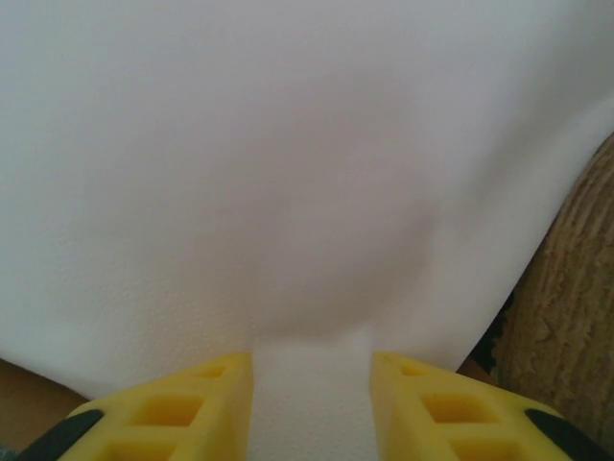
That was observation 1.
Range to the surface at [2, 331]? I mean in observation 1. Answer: around 7.8 centimeters
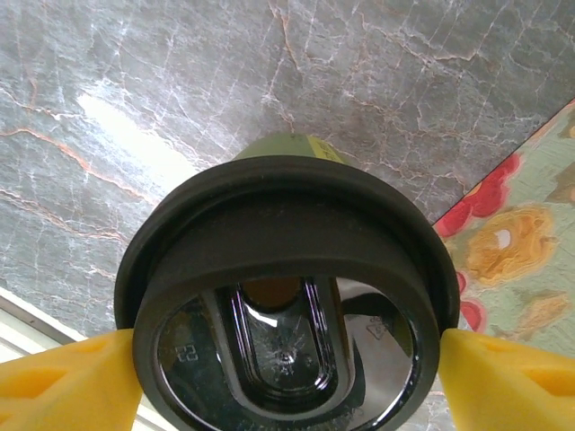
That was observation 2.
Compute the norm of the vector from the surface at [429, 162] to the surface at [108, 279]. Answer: around 20.2 centimeters
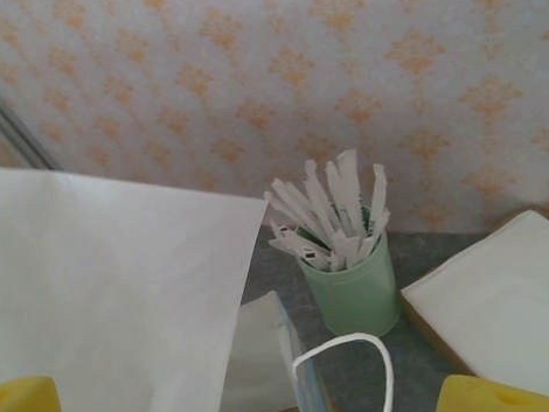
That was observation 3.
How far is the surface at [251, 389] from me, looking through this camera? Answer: around 47.2 centimeters
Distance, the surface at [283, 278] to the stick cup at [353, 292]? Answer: around 20.3 centimeters
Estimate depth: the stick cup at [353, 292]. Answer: around 51.3 centimeters
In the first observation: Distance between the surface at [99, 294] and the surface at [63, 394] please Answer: around 3.0 centimeters
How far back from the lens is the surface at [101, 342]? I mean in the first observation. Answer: around 8.0 centimeters
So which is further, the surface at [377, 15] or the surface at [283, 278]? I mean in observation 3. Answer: the surface at [283, 278]
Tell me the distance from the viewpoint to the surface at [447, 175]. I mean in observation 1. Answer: around 8.0 centimeters
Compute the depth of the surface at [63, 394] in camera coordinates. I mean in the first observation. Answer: around 8.7 centimeters
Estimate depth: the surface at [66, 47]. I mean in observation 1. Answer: around 7.1 centimeters
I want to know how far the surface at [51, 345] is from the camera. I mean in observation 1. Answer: around 8.0 centimeters
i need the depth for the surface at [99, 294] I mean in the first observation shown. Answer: around 7.8 centimeters
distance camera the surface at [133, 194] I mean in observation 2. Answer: around 19.5 centimeters
